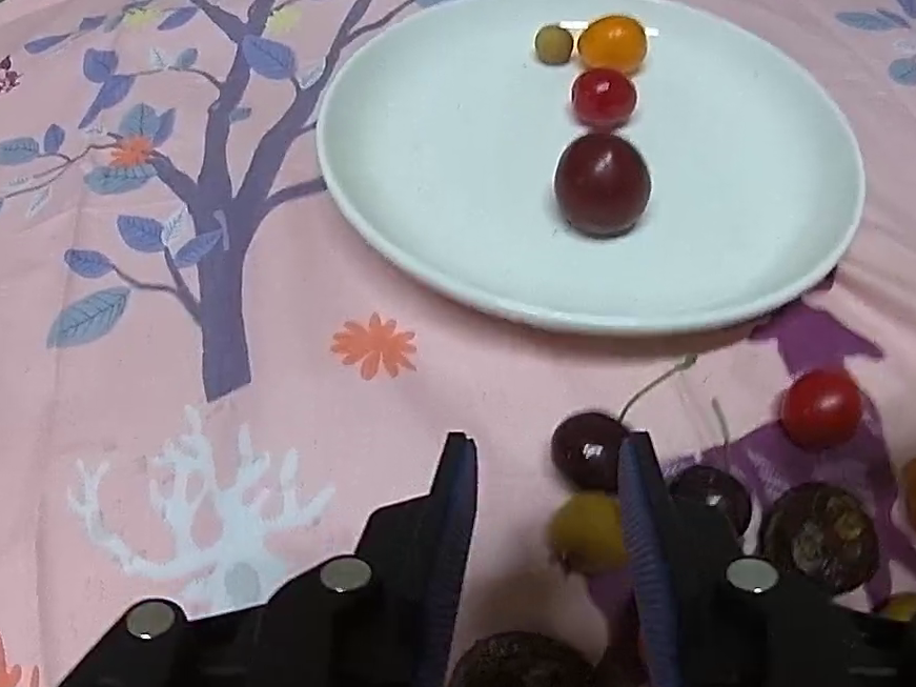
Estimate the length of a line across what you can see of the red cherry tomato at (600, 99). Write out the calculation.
Real size ≈ 3.3 cm
Endpoints: (571, 99), (636, 99)
Apparent size = 636 - 571 = 65 px
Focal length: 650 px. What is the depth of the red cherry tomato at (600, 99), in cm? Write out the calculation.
Distance = focal length * real size / apparent size = 650 * 3.3 / 65 = 33.0 cm
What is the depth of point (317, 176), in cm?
29.5
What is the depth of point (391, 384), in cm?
23.0
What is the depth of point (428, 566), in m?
0.084
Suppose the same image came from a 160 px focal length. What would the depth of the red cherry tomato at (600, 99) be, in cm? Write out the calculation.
Distance = focal length * real size / apparent size = 160 * 3.3 / 65 = 8.1 cm
